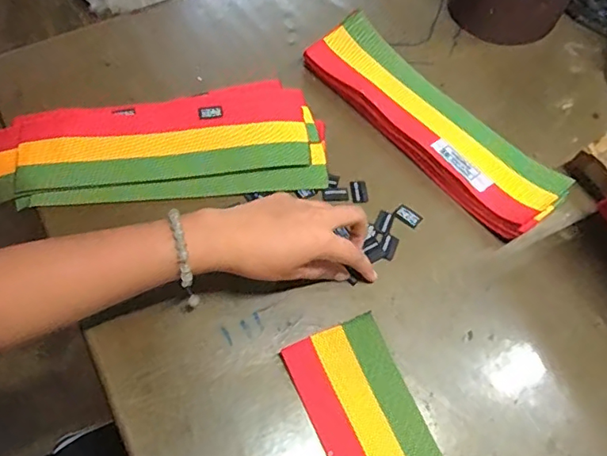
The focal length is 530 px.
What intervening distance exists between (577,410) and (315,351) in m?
0.21

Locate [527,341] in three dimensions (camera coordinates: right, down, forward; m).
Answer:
(0.182, 0.093, 0.467)

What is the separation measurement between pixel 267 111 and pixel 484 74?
25.6 cm

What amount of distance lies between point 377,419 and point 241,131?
0.29 metres

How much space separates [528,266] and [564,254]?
0.126 ft

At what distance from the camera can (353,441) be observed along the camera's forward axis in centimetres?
41.0

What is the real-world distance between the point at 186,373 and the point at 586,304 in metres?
0.34

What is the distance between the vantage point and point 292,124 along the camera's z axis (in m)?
0.53

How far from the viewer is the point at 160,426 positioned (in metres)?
0.40

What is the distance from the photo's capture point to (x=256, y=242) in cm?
40.1

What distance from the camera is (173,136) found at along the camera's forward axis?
50.9 centimetres

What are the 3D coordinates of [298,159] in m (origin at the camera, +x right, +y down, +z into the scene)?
(-0.007, -0.068, 0.514)

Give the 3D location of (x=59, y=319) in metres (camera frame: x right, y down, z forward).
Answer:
(-0.178, 0.066, 0.365)

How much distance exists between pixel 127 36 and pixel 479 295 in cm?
47.7

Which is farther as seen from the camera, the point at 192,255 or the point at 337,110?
the point at 337,110

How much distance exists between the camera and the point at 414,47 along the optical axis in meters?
0.62

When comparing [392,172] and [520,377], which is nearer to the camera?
[520,377]

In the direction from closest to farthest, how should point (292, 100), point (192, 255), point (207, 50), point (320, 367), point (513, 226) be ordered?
1. point (192, 255)
2. point (320, 367)
3. point (513, 226)
4. point (292, 100)
5. point (207, 50)

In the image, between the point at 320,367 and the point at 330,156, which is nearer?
the point at 320,367

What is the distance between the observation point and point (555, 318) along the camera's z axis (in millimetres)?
478

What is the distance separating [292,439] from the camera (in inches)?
15.83

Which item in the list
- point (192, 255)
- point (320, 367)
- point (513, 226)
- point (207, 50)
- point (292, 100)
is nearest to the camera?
point (192, 255)

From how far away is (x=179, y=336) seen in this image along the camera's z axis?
0.43m
